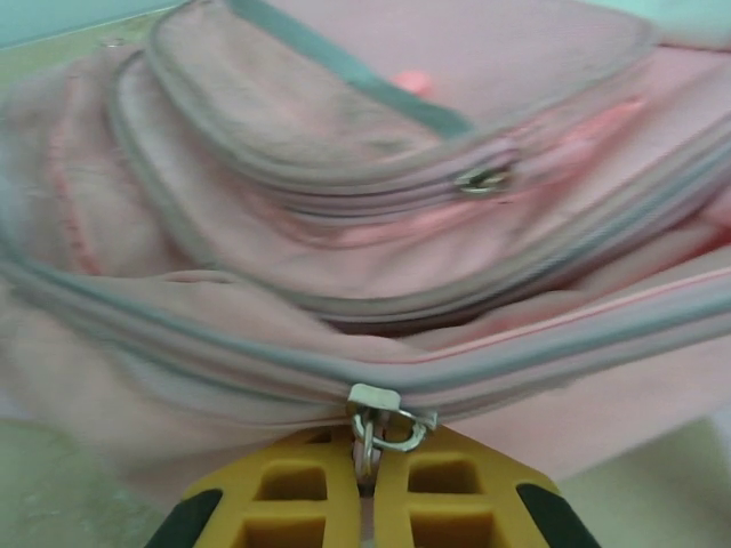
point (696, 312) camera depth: 4 inches
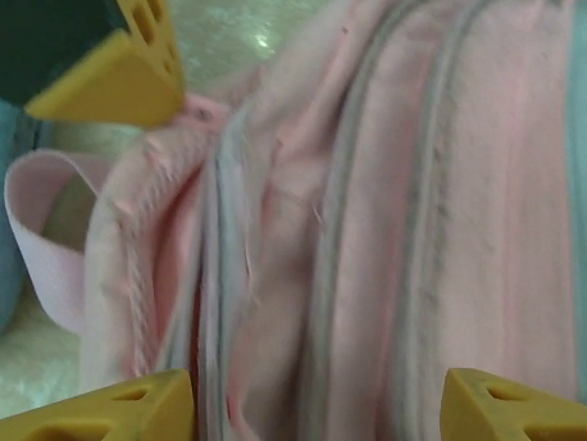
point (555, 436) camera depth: 3 inches
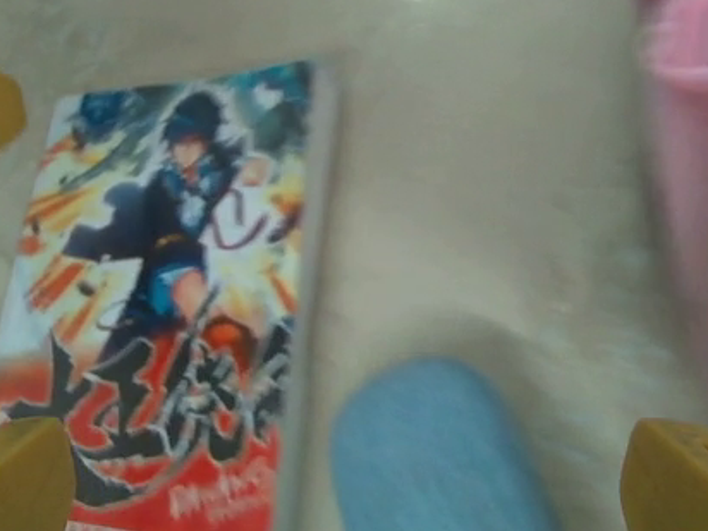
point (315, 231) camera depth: 10 inches
